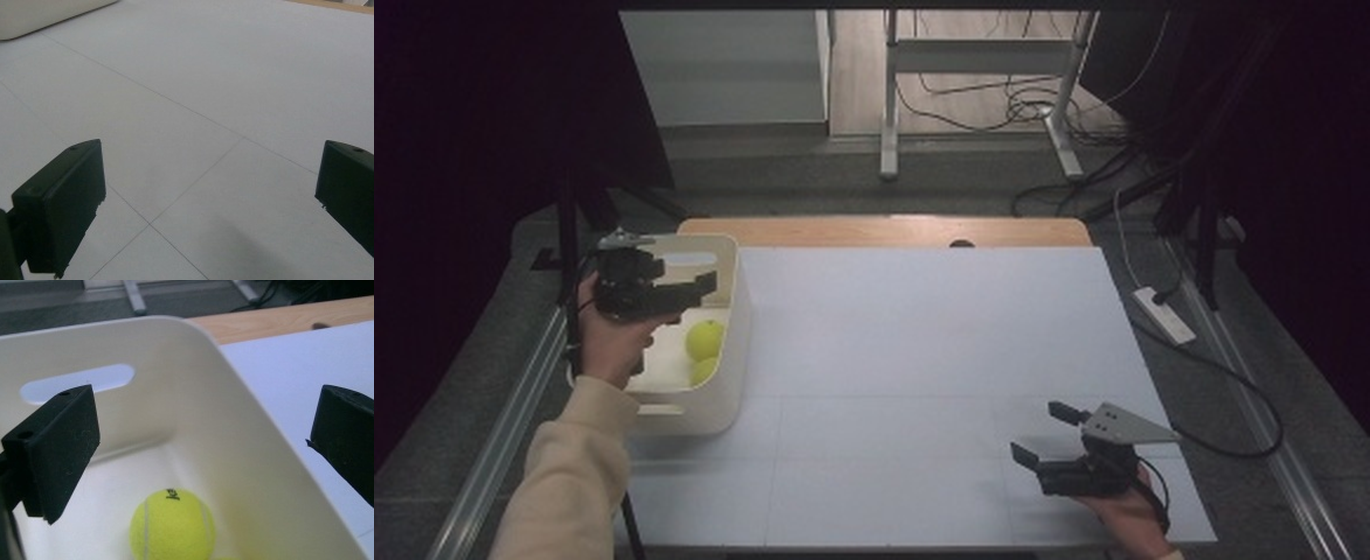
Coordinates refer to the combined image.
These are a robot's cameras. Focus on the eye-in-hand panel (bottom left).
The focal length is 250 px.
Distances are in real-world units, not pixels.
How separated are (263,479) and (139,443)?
0.15 m

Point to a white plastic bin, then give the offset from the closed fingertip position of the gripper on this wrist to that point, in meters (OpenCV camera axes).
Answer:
(222, 425), offset (0.021, 0.009, 0.079)

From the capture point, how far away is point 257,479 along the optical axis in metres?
0.16

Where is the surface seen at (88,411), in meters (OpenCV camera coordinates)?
(-0.034, -0.003, 0.089)

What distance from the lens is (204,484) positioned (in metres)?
0.25

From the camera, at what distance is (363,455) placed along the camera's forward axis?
0.07 meters

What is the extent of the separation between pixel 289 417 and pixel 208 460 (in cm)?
15.6

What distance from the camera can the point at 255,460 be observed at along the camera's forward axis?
16.1 cm

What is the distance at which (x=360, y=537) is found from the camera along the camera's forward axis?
25.4 cm

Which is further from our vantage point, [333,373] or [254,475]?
[333,373]

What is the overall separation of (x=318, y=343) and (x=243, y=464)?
0.35 meters

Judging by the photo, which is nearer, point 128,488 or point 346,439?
point 346,439

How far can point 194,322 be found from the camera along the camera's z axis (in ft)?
1.49

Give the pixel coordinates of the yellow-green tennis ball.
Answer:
(173,525)

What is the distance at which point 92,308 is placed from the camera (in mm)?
1479

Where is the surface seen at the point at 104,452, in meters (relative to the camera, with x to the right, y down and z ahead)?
(-0.086, 0.033, 0.264)

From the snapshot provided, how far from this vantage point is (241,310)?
5.531ft

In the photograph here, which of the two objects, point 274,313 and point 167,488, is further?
point 274,313

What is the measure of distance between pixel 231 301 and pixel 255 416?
5.933 feet
